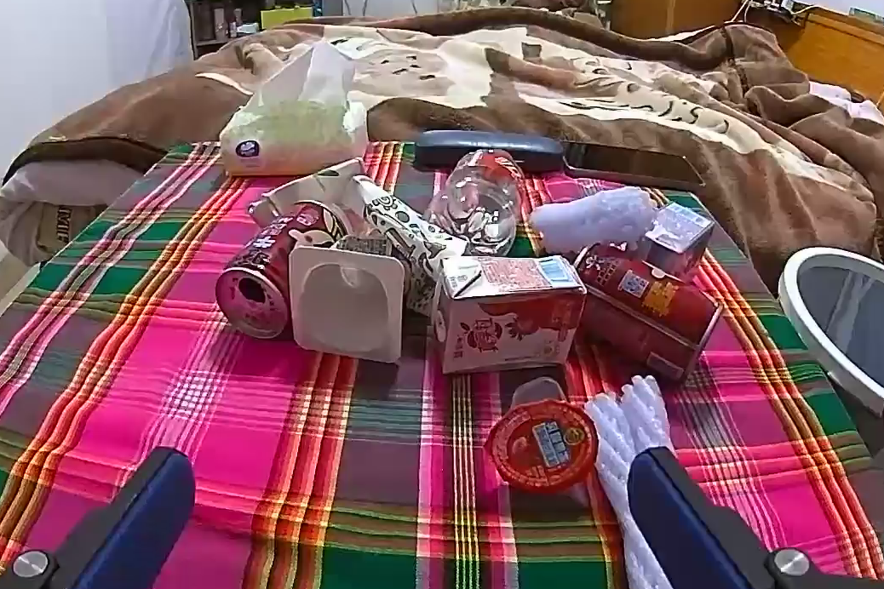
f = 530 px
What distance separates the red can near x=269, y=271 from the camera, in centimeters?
27.2
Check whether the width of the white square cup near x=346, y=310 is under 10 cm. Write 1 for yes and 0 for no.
1
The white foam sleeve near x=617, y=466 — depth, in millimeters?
199
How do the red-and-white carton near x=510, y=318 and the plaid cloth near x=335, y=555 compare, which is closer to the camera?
plaid cloth
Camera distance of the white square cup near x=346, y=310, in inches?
10.7
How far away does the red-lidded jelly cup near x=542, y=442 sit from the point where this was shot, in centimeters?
20.3
